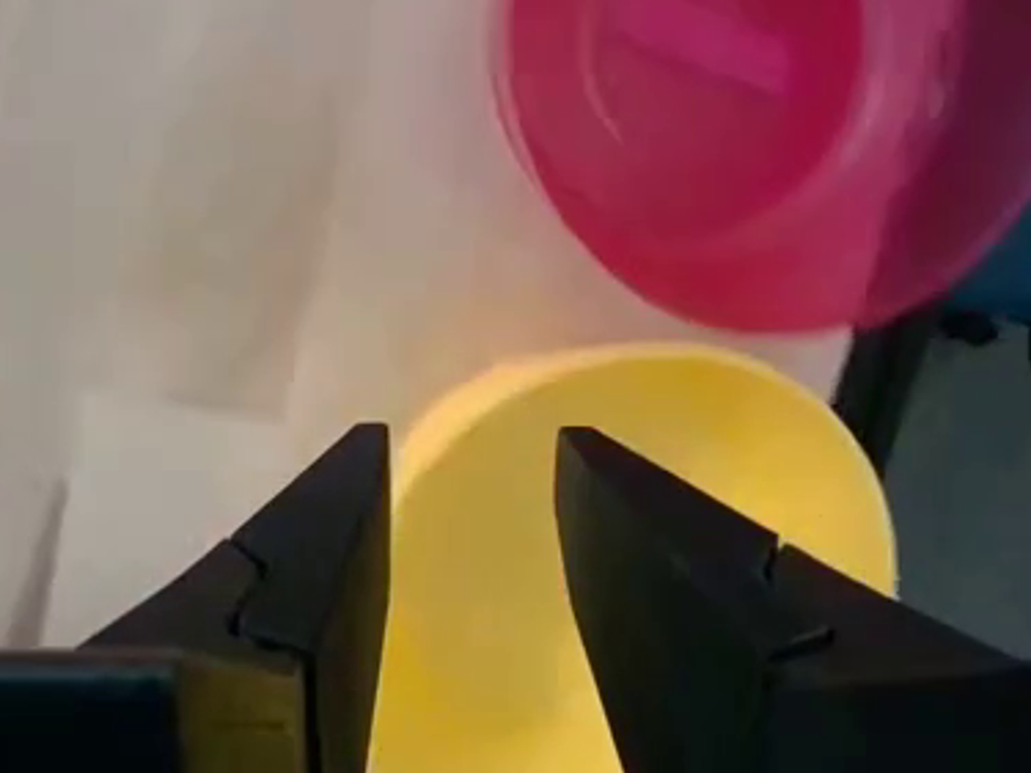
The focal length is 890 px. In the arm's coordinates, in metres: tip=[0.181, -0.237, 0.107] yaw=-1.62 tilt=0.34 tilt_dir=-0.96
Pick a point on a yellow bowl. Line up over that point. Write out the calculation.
Yellow bowl: at (488, 705)
Where the gripper would land: (307, 331)
Error right in the image ≈ 0.036 m
Error up in the image ≈ -0.088 m
Image right, in the arm's axes = (cos(yaw), sin(yaw)) = (cos(-1.62), sin(-1.62)) = (-0.049, -0.999)
Image up, in the arm's axes = (-sin(yaw), cos(yaw)) = (0.999, -0.049)
Move = error right × image right + error up × image up = 0.036 × (-0.049, -0.999) + (-0.088) × (0.999, -0.049) = (-0.090, -0.032) m
Target = tip + move = (0.181, -0.237) + (-0.090, -0.032) = (0.091, -0.269) m
Distance to move = √((-0.090)² + (-0.032)²) = 0.096 m
Lined up already (within 0.02 m)? 0.096 ≥ 0.02, so no
